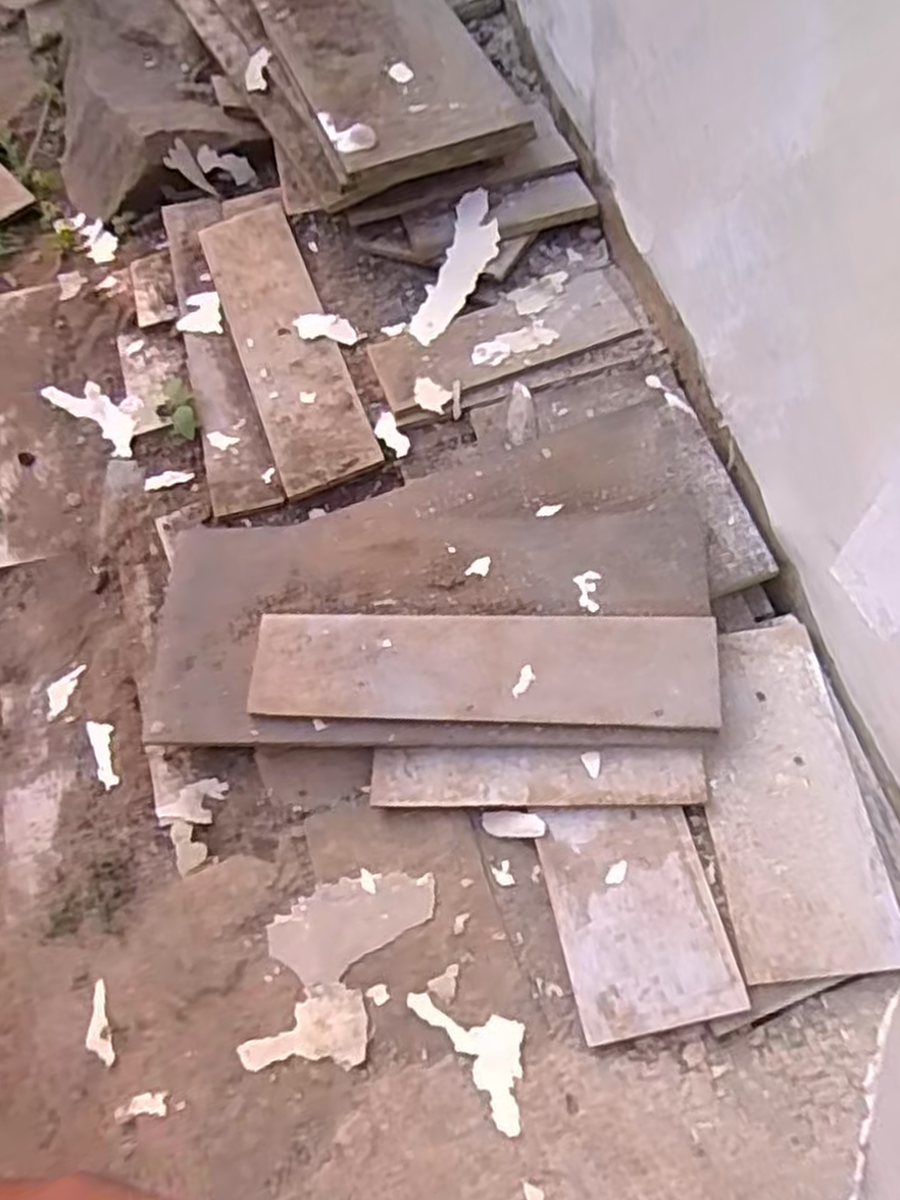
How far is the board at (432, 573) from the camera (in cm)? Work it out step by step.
Opposite edges: (147, 684), (706, 528)
Actual span ≈ 37.6 cm
Span in pixels = √((706 - 147)² + (684 - 528)²) = 580 px
Focal length ≈ 820 px
Depth = focal length · actual span / span in pixels = 820 · 37.6 / 580 = 53.2 cm
